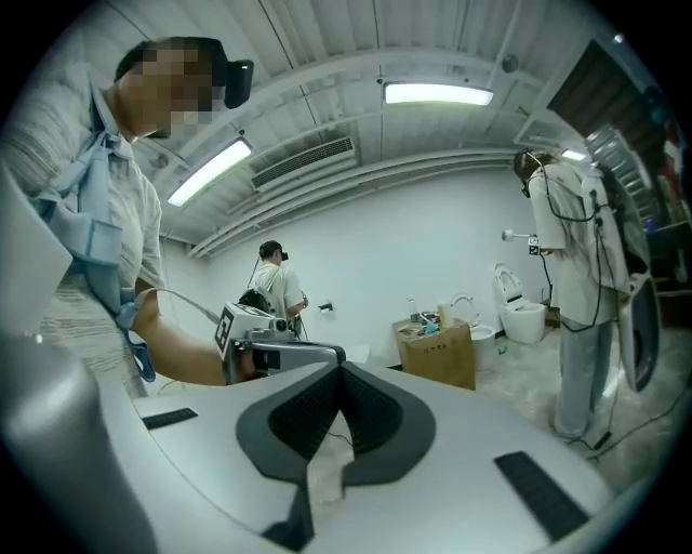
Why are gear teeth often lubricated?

Lubrication reduces friction and wear between the teeth as they mesh.

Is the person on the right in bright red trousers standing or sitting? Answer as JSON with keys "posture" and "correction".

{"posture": "standing", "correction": "The trousers are pale grey, not bright red."}

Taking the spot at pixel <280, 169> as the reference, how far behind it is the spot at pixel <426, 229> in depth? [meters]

Approx. 0.42 m.

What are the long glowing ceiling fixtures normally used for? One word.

Lighting

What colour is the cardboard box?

Light brown

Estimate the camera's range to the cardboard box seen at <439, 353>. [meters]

Approx. 1.18 m.

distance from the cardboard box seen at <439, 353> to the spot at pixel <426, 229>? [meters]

Approx. 1.63 m.

